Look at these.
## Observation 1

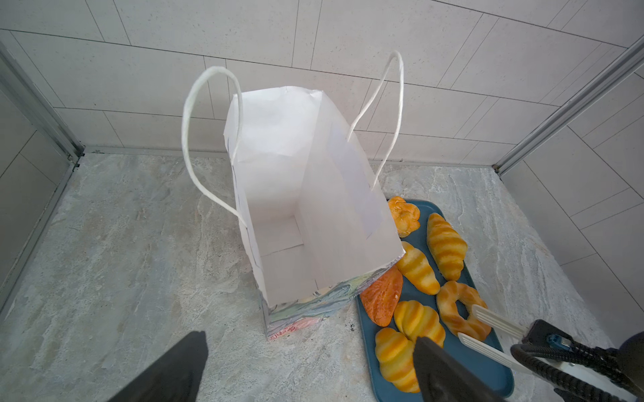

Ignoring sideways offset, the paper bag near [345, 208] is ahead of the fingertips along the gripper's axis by 7.9in.
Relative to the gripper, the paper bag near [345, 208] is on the right.
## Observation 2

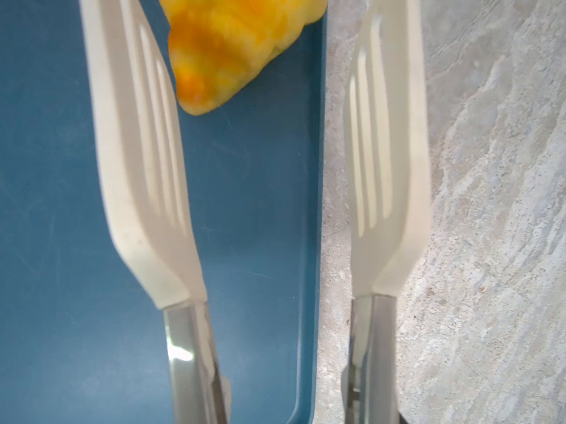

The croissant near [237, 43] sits 5.4in from the gripper's fingertips.
